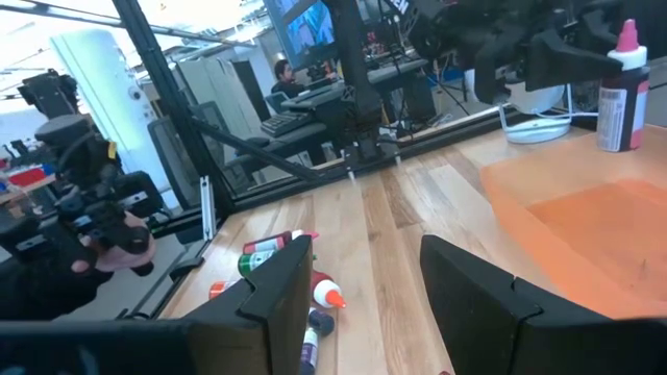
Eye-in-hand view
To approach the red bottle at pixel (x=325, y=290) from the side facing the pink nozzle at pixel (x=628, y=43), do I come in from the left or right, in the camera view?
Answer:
Right
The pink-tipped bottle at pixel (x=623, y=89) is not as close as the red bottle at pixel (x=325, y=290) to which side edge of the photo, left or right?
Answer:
Left
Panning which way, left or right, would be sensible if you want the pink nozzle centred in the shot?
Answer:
Right
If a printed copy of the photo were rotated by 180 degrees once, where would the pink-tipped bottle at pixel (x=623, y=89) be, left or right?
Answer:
Left
